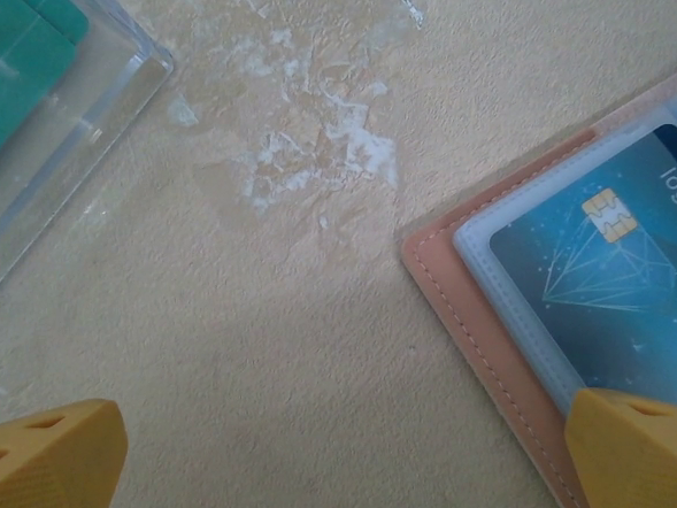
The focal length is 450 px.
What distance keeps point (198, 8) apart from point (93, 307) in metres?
0.090

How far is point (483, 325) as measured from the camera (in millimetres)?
110

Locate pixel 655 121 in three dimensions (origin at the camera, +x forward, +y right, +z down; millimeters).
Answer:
(108, 77, -32)

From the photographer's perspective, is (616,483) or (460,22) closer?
(616,483)

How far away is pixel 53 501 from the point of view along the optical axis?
0.073m

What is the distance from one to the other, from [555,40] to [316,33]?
0.217 feet

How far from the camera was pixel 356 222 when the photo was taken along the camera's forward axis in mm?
117

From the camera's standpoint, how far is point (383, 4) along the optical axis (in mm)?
126

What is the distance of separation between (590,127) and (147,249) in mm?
122

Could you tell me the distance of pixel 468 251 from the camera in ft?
0.347

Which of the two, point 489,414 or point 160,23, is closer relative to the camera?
point 489,414

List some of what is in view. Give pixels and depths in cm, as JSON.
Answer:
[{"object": "blue card", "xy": [617, 253], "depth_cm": 10.1}]

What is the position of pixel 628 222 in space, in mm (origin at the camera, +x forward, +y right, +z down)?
(102, 66, -7)

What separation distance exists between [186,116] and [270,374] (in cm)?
7.4

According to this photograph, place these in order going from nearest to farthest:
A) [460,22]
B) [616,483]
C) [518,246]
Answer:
[616,483] < [518,246] < [460,22]

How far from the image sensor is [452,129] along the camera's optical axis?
11.9cm

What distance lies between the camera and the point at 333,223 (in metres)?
0.117

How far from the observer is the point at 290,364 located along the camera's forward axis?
0.113 metres
